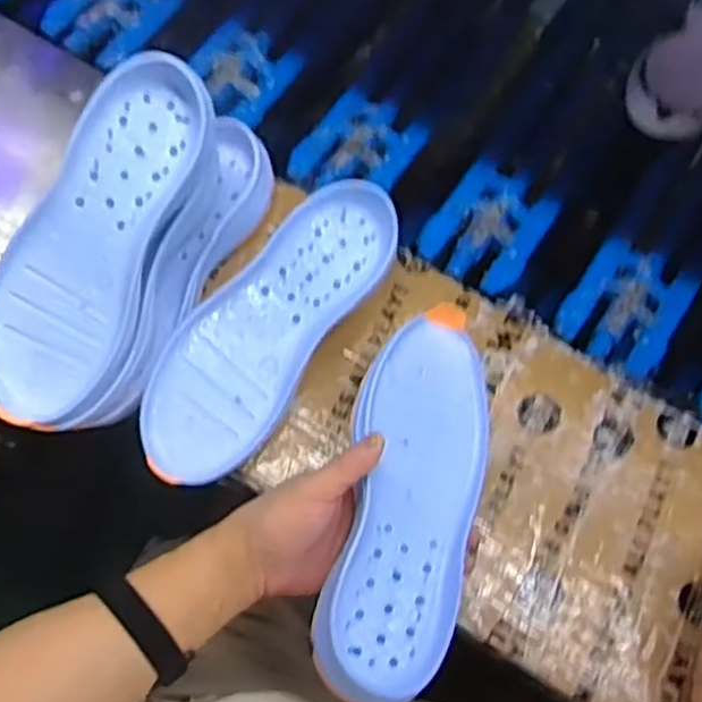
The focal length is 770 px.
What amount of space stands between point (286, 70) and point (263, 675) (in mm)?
547

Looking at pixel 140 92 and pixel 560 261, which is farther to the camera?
pixel 560 261

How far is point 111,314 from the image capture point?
56.1 cm

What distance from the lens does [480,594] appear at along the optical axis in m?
0.53

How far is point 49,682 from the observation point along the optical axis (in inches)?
15.76

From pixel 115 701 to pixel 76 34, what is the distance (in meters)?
0.61

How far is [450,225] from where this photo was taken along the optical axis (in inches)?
27.75

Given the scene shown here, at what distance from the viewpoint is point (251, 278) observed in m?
0.59

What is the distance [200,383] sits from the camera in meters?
0.56

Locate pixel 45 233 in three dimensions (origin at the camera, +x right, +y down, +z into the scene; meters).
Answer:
(-0.215, -0.080, 0.555)

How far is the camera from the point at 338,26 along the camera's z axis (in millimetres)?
933

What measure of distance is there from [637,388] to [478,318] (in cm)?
13.7

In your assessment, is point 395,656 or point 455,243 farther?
point 455,243

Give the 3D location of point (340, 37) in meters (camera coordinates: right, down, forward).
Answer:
(-0.014, -0.342, 0.936)

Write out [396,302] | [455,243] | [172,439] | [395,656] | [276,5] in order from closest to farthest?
[395,656] → [172,439] → [396,302] → [455,243] → [276,5]

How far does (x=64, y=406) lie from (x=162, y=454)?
7.8cm

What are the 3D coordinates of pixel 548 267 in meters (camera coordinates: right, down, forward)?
(0.232, -0.092, 0.944)

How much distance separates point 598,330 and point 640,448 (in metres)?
0.12

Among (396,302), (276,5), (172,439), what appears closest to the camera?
(172,439)

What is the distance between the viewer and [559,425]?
0.59 metres

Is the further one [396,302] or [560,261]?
[560,261]

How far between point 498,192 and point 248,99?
0.791ft

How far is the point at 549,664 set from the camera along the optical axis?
0.51 metres
